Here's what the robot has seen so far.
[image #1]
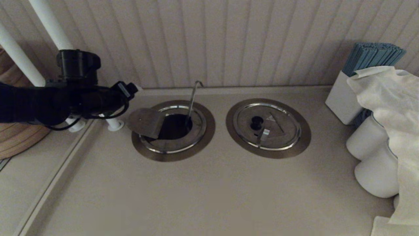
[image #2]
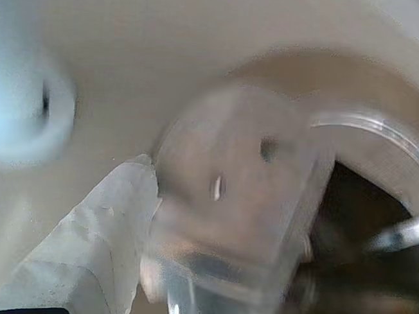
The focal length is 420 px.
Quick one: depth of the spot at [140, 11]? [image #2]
approx. 27 cm
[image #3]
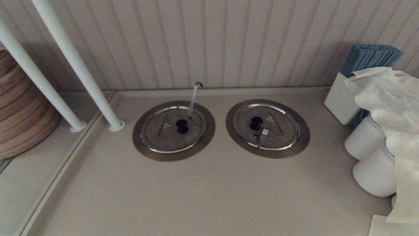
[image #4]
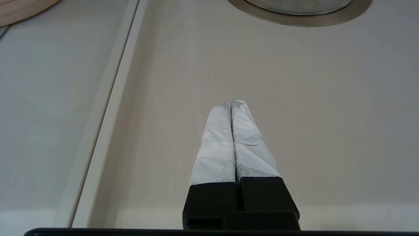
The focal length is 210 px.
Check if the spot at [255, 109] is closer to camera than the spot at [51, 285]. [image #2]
no
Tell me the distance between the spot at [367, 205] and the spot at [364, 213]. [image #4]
approx. 1 cm
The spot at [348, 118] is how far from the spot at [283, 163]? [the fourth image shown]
approx. 11 cm
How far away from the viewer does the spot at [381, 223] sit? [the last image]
approx. 21 cm
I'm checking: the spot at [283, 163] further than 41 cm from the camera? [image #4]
no
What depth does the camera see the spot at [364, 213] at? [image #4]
approx. 22 cm
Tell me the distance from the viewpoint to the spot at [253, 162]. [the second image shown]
approx. 26 cm
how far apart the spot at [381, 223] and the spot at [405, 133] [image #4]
approx. 12 cm
